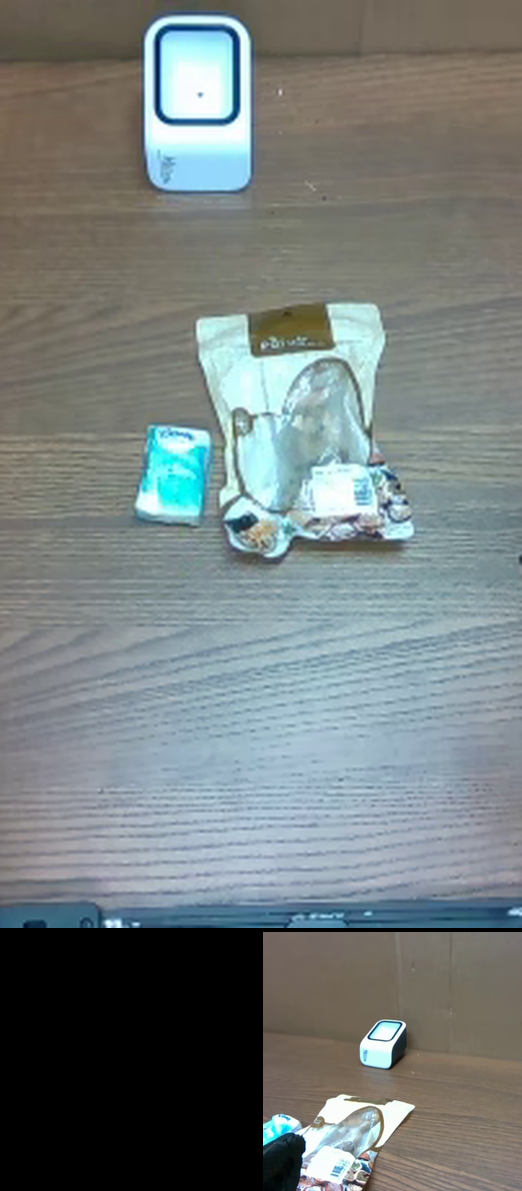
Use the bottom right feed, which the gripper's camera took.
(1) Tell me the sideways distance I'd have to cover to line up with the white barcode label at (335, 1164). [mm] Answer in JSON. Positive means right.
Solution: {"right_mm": -105}
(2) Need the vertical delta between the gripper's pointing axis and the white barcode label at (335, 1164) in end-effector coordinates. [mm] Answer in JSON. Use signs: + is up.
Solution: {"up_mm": -156}
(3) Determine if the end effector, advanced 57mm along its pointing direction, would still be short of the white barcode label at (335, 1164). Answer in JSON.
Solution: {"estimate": true}
